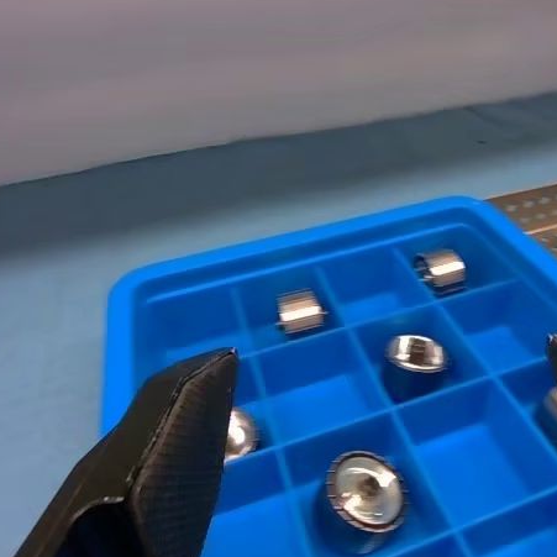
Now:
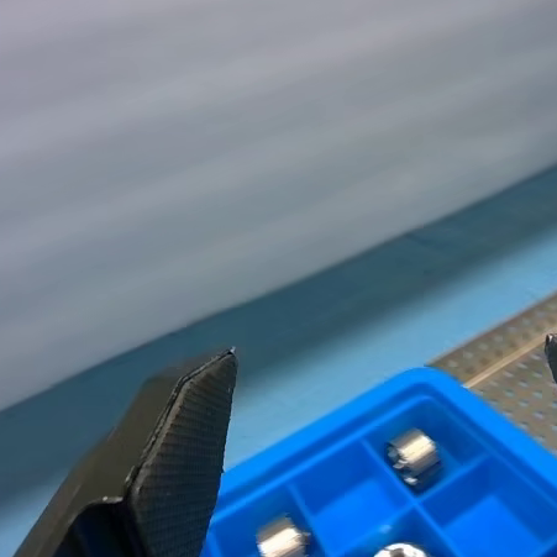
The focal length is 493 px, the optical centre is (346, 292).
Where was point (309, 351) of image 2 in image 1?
[347, 186]
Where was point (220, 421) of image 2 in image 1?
on the gripper
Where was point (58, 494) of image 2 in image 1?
on the gripper
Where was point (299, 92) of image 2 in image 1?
out of view
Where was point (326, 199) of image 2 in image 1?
[396, 45]
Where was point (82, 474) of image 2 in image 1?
on the gripper
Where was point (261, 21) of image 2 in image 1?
out of view
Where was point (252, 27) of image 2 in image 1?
out of view
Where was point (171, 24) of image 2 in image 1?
out of view
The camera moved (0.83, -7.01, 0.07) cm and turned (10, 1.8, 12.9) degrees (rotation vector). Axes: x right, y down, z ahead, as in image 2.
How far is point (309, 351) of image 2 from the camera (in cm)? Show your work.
Same point in image 1: (347, 186)
Lens distortion: small
With the camera's turn undone = (347, 186) rotated by (-10, -1.8, -12.9) degrees = (318, 277)
Disparity in y = 277 - 351 = -74 px
Pixels from centre = 277 - 292 = -15 px
Depth = (focal length × move down - pixels from centre × move ahead) / disparity = (493 × (-7.01) - (-15) × 0.07) / (-74) = (-3455.93 - (-1.05)) / (-74) = -3454.88 / (-74) = 46.7 cm
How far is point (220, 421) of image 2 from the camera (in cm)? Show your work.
Same point in image 1: it moves with the camera, so can't triangulate
Estimated depth ≈ 9.4 cm
